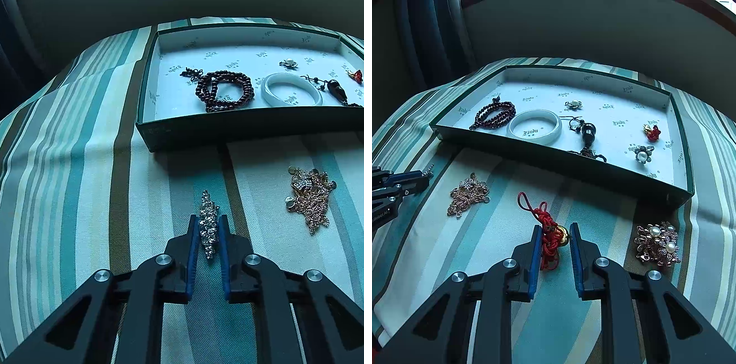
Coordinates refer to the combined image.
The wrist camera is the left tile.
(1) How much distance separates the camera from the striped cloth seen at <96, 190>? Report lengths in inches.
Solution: ~6.2 in
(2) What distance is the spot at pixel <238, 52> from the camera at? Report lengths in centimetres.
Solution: ~22.7 cm
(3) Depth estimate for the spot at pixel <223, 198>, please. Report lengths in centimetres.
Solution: ~13.5 cm
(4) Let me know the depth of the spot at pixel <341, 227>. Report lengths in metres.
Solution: ~0.107 m
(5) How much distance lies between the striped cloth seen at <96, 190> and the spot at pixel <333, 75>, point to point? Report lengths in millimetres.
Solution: ~321 mm
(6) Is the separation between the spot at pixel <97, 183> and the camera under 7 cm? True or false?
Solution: false
